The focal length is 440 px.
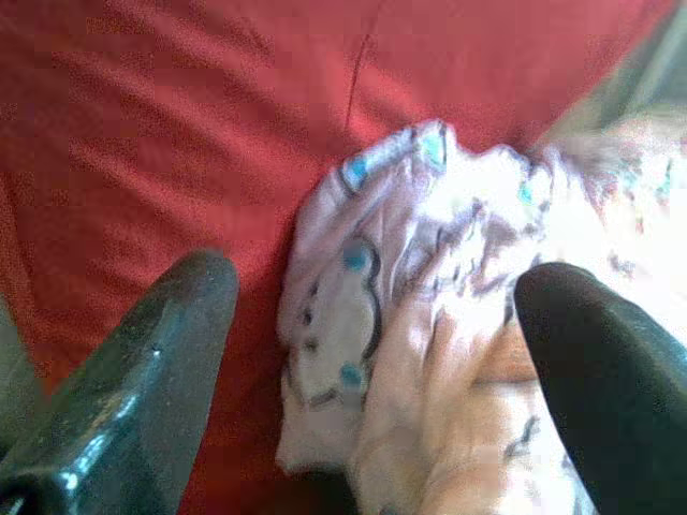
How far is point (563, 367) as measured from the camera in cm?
8.4

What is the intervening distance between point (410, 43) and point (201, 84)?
0.21m

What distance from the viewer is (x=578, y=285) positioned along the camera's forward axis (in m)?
0.09

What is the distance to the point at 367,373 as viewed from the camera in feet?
1.50

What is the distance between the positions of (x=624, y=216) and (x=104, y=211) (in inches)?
27.40

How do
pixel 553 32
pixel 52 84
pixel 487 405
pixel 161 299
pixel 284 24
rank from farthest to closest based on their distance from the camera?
pixel 553 32
pixel 487 405
pixel 284 24
pixel 52 84
pixel 161 299

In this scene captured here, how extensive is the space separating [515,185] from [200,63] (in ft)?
1.38

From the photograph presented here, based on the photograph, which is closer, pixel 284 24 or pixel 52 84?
pixel 52 84

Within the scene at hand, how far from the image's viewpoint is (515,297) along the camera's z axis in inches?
4.11

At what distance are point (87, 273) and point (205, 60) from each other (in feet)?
0.65

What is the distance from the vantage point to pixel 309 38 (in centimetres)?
31.5

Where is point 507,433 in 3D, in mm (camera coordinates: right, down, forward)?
(114, 128, 313)

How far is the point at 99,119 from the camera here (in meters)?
0.27

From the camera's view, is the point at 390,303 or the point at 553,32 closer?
the point at 390,303

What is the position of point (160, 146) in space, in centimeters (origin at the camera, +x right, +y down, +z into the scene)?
(-13.1, -7.6, 30.1)

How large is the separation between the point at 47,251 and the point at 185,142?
0.14 metres

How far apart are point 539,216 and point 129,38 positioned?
462mm

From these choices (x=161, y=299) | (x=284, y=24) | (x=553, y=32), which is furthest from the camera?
(x=553, y=32)

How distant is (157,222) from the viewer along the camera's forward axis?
346 millimetres

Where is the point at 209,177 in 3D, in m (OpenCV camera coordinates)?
(-0.112, -0.063, 0.348)

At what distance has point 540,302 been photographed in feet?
0.30

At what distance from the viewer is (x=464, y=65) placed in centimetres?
49.3
